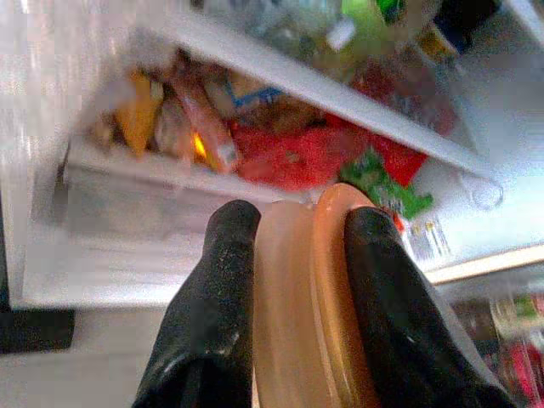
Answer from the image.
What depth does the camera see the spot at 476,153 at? roughly 22.0 inches
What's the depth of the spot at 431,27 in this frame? roughly 21.4 inches
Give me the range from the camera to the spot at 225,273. roughly 2.7 inches
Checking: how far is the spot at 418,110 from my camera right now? roughly 23.1 inches
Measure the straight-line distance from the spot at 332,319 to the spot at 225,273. roughly 0.9 inches
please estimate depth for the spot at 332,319 roughly 2.7 inches
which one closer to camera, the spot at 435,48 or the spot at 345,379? the spot at 345,379
